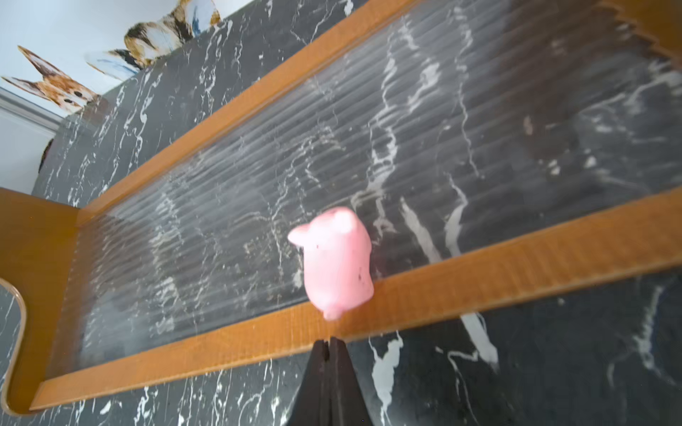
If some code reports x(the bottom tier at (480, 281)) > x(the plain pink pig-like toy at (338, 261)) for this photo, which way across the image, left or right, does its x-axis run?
right
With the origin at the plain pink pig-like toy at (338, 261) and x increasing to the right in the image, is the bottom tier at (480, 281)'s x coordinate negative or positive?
positive
